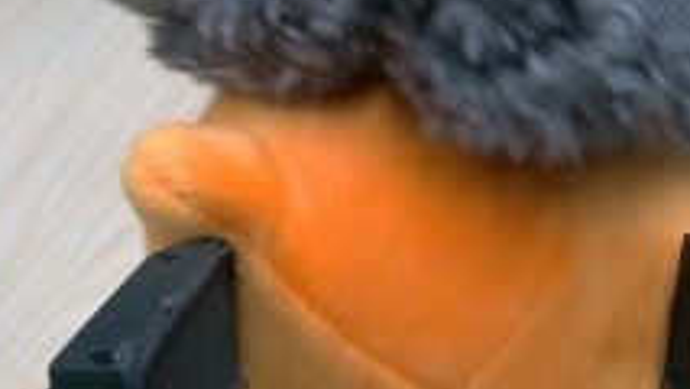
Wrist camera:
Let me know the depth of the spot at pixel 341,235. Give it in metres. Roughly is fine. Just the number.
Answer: 0.10
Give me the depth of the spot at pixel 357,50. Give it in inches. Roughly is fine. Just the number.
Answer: 4
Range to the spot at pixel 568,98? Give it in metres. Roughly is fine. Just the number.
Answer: 0.08
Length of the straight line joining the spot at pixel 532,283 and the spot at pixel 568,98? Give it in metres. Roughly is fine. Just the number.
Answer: 0.03
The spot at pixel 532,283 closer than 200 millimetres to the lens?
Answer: Yes.
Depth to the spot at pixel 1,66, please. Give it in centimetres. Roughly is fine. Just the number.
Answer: 39
